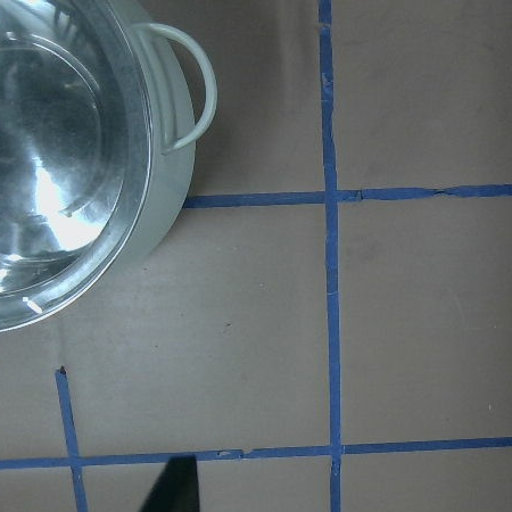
1. How far does the pot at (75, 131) sit to either side of the jaws in cm? Return JSON. Use signs: + is left.
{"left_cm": 18.9}
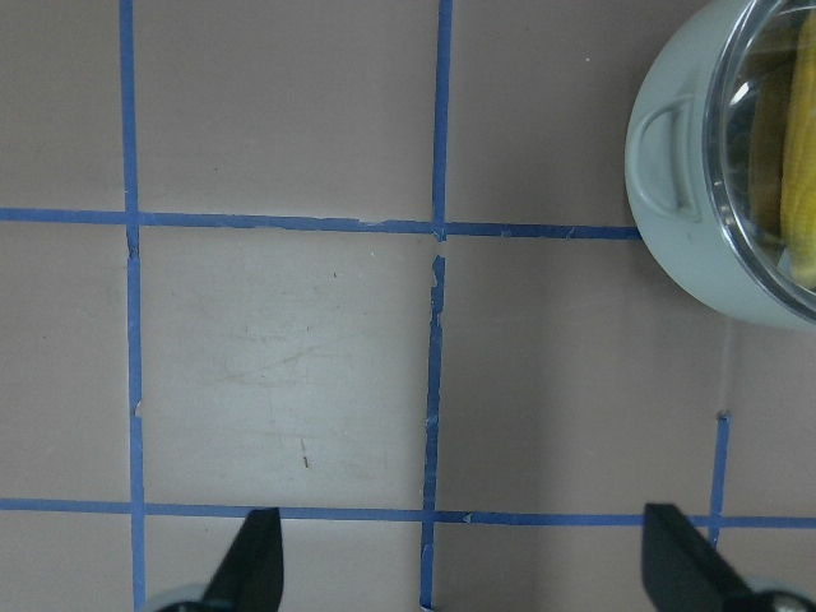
2. How far does the corn at (794, 219) sit to either side of the jaws in cm? Return JSON. Positive means left.
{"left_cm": -23.7}
